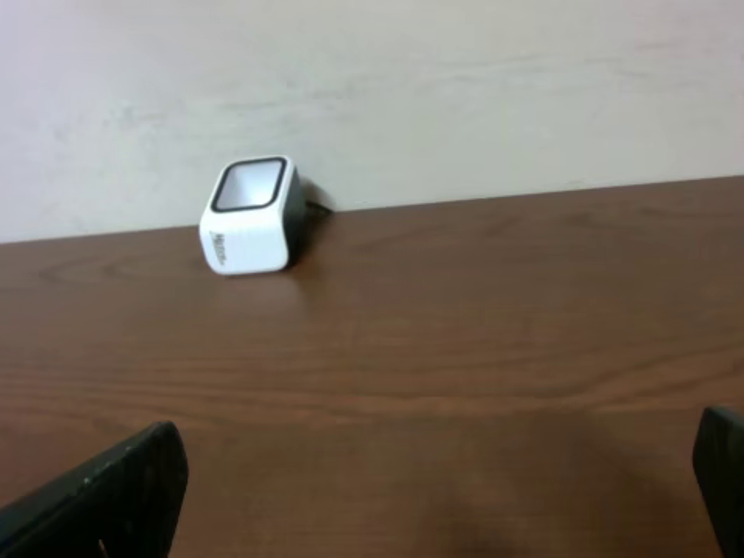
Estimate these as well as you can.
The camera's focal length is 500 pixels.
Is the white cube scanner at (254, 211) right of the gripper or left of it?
left
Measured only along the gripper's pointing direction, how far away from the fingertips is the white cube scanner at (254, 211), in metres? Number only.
0.389
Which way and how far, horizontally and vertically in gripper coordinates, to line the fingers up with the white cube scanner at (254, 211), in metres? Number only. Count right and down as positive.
[-0.171, 0.071]
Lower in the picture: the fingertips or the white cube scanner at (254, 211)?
the fingertips
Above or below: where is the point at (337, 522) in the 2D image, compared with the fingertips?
below
